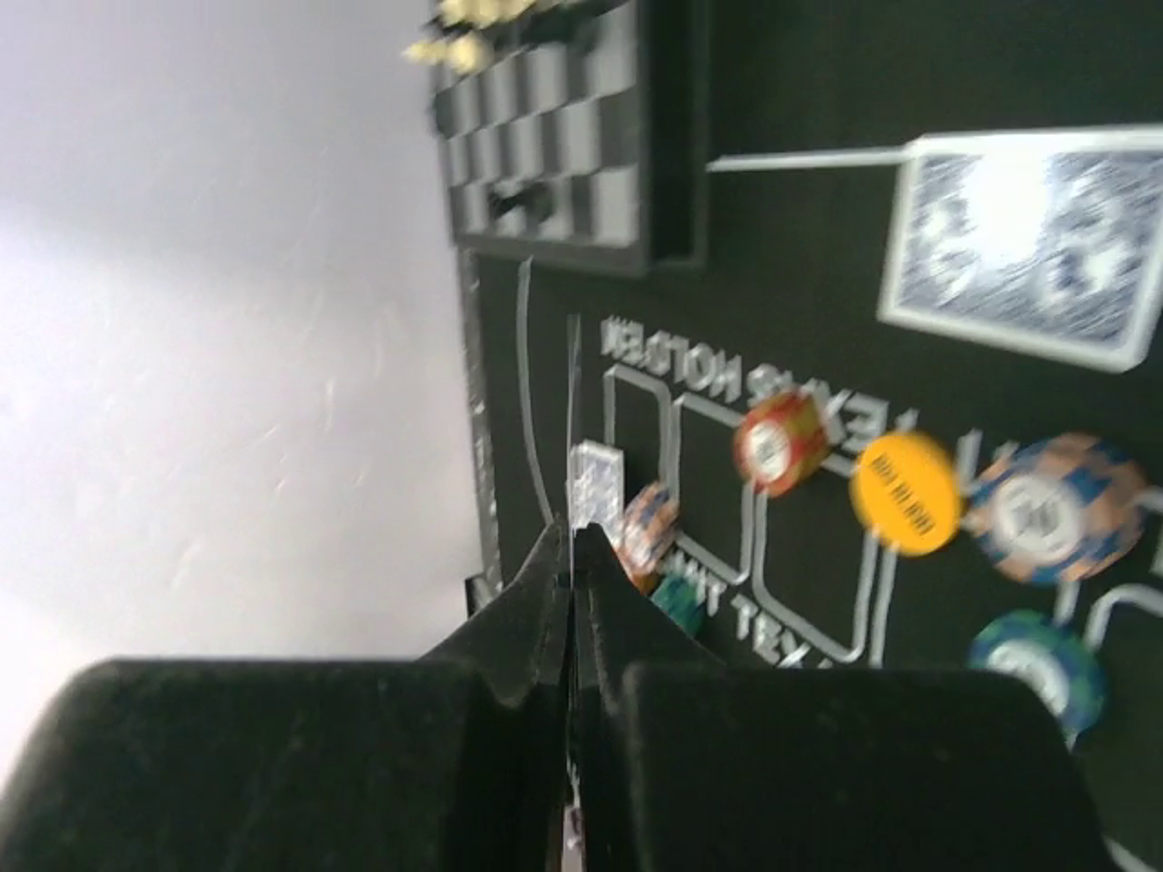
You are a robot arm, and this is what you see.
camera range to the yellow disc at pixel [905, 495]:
0.28 meters
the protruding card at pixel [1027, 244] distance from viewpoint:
0.22 meters
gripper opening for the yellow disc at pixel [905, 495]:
0.05 meters
